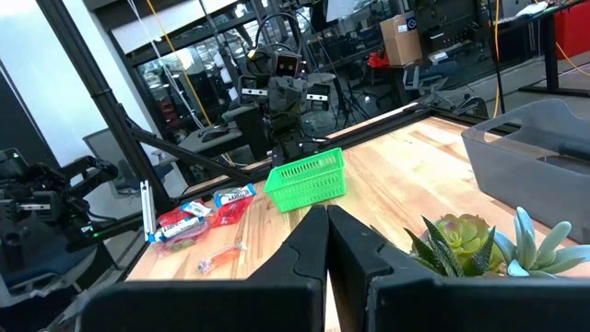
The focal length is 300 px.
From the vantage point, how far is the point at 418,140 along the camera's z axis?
2.123 ft

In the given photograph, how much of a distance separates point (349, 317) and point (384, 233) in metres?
0.342

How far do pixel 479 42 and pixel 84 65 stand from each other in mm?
2502

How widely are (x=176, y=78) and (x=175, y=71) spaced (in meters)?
0.088

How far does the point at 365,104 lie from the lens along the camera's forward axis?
12.037 feet

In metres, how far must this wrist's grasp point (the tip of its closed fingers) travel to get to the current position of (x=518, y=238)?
0.165

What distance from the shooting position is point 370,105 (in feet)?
12.017

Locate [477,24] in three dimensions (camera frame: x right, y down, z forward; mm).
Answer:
(1278, -1024, 2147)

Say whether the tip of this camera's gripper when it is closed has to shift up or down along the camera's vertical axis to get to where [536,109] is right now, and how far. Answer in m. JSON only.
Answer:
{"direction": "up", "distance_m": 0.096}

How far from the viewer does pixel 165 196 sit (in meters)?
0.761

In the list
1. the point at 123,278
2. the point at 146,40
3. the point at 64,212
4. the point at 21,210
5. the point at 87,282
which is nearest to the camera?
the point at 123,278

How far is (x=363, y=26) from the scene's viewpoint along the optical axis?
3.377 meters

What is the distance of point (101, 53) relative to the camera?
3302 millimetres

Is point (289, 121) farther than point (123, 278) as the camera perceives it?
Yes

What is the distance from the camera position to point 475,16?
2.140 m

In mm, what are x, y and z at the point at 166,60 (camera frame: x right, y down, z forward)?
(-1645, -1289, 3636)

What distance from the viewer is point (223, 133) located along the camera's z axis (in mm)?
1247

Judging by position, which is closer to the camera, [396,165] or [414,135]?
[396,165]

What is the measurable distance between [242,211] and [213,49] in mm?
3518

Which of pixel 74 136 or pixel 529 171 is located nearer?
pixel 529 171

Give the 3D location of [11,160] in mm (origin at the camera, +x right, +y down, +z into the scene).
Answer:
(-629, -12, 644)

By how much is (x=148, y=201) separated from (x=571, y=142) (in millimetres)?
800

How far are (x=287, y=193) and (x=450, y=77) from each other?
3.589 meters

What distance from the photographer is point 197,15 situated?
352.7 cm

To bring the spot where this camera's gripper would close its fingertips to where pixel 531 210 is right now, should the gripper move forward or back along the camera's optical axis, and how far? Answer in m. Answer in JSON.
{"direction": "forward", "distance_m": 0.215}

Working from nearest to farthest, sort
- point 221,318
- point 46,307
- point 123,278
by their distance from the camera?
point 221,318 < point 123,278 < point 46,307

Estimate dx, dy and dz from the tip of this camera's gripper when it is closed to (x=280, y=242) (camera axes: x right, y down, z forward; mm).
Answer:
(-42, 101, 361)
